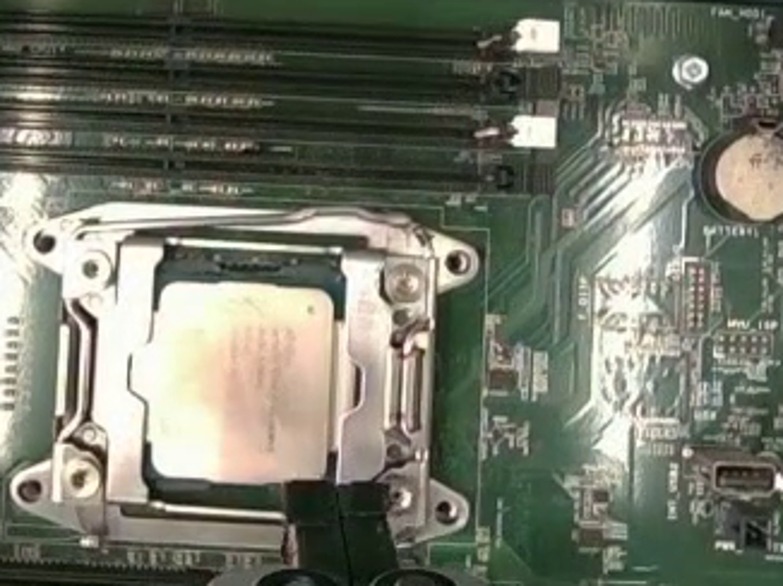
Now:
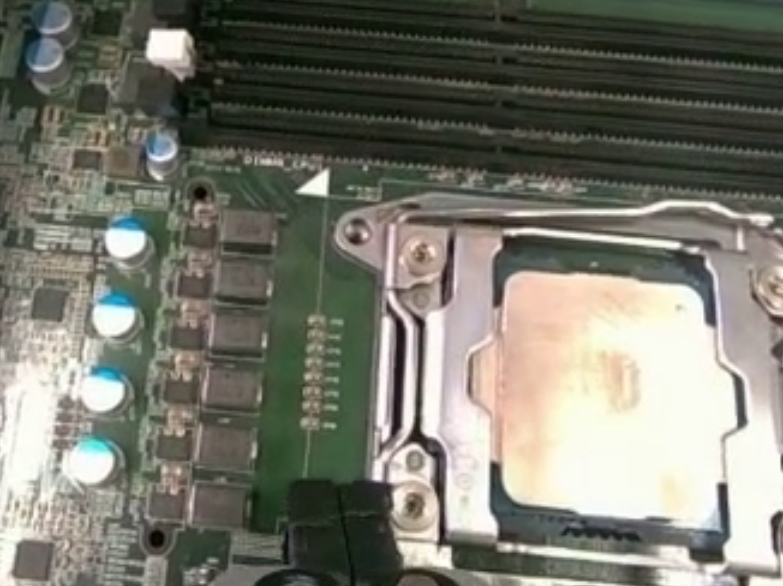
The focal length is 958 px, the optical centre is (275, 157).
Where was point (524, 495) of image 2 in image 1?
[169, 468]
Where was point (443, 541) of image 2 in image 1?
[105, 504]
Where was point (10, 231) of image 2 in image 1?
out of view
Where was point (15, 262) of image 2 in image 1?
out of view
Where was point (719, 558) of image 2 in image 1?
hidden
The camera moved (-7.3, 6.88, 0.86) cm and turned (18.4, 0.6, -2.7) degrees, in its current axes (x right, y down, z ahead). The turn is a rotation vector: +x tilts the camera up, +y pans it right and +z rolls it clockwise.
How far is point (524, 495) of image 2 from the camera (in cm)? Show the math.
Same point in image 1: (169, 468)
Lens distortion: small
Without the rotation = (169, 468) rotated by (-18.4, -0.6, 2.7) degrees = (113, 856)
Shift in x = 113 - 524 = -411 px
Pixels from centre = 113 - 275 = -162 px
Depth = (focal length * move right - pixels from centre * move ahead) / shift = (958 * (-7.3) - (-162) * 0.86) / (-411) = (-6993.4 - (-139.32)) / (-411) = -6854.08 / (-411) = 16.7 cm
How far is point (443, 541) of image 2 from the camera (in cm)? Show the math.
Same point in image 1: (105, 504)
Lens distortion: small
Without the rotation = (105, 504) rotated by (-18.4, -0.6, 2.7) degrees = (32, 904)
Shift in x = 32 - 443 = -411 px
Pixels from centre = 32 - 275 = -243 px
Depth = (focal length * move right - pixels from centre * move ahead) / shift = (958 * (-7.3) - (-243) * 0.86) / (-411) = (-6993.4 - (-208.98)) / (-411) = -6784.42 / (-411) = 16.5 cm
